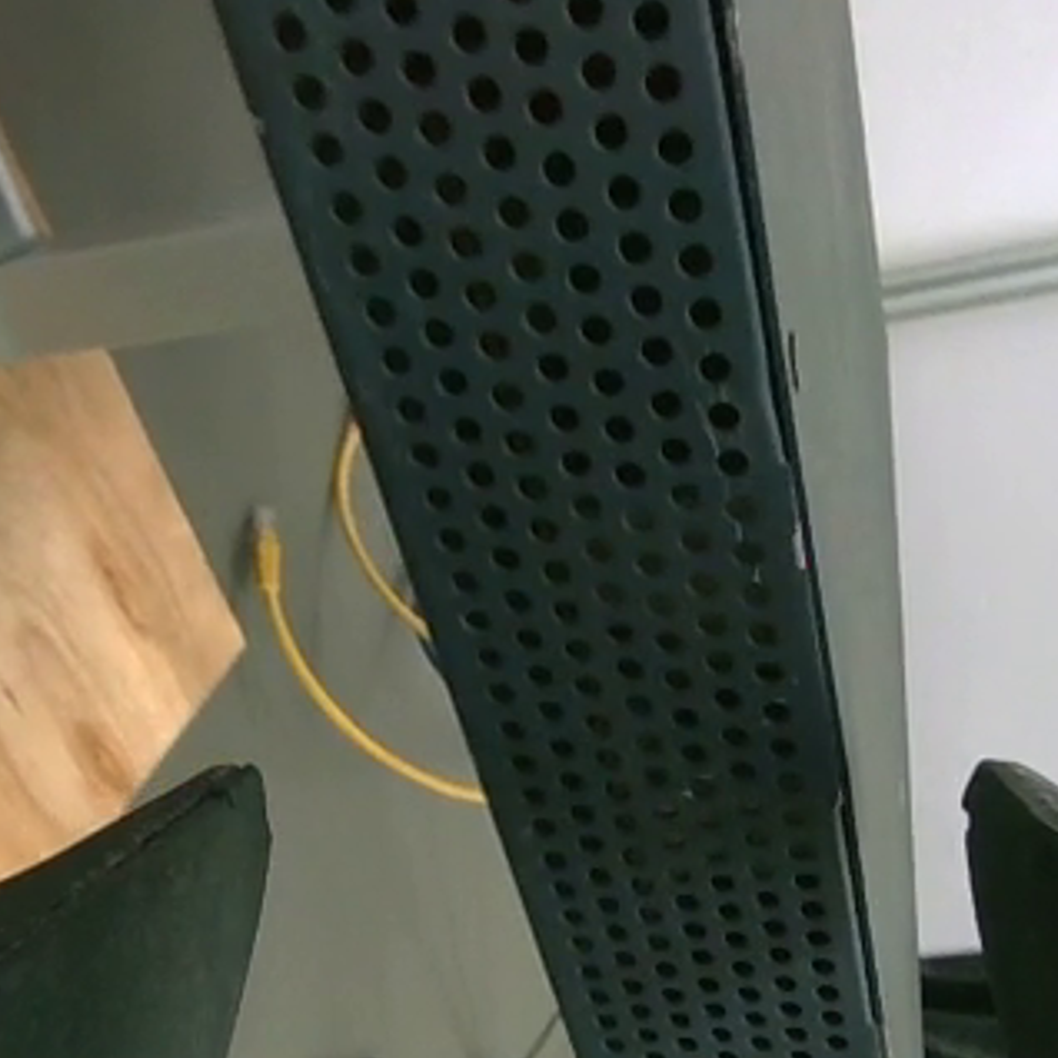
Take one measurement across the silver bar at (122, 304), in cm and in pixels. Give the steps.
True size: about 2.8 cm
Endpoints: (112, 241), (129, 343)
Apparent size = sqrt((129 - 112)^2 + (343 - 241)^2) = 103 px
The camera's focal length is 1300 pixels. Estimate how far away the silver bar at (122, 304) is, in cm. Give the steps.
Depth = focal length * true size / apparent size = 1300 * 2.8 / 103 = 35.3 cm
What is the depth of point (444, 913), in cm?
75.2
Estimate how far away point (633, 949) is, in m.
0.165
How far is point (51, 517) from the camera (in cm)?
46.8
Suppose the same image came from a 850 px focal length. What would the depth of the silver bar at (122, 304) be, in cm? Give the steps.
Depth = focal length * true size / apparent size = 850 * 2.8 / 103 = 23.1 cm
